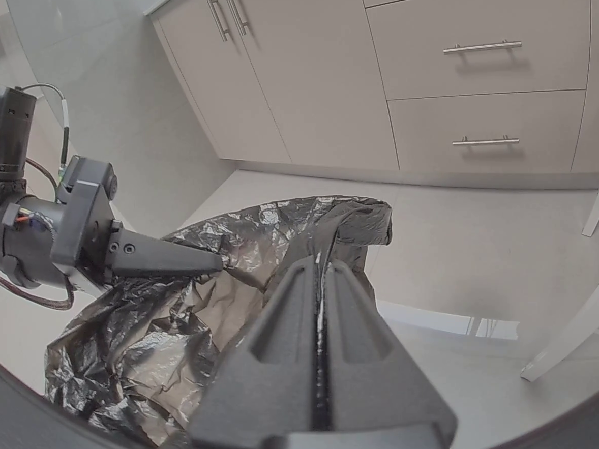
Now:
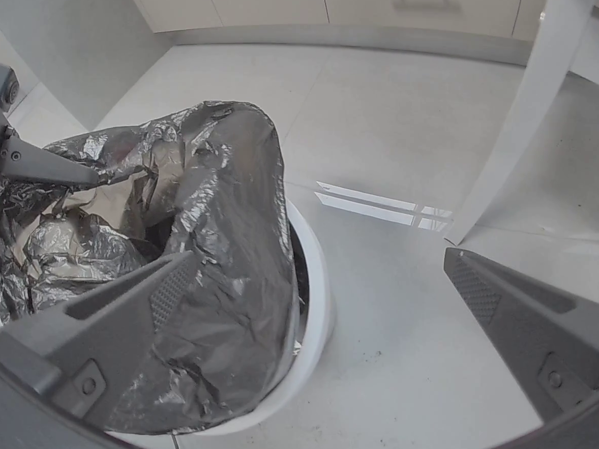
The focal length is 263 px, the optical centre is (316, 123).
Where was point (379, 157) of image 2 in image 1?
[458, 306]
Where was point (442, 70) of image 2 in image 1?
[507, 206]
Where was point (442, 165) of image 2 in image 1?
[516, 309]
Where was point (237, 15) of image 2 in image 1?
[308, 155]
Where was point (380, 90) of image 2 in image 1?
[452, 233]
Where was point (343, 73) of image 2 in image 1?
[414, 216]
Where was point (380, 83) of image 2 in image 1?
[451, 225]
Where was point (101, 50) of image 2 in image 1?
[171, 173]
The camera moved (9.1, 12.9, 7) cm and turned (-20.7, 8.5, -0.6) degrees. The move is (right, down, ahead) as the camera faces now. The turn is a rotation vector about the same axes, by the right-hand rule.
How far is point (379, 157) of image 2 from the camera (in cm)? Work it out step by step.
Same point in image 1: (458, 306)
Lens distortion: too large to triangulate
Depth ≈ 51.1 cm
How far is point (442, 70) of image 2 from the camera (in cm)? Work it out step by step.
Same point in image 1: (507, 206)
Lens distortion: too large to triangulate
Depth ≈ 63.7 cm
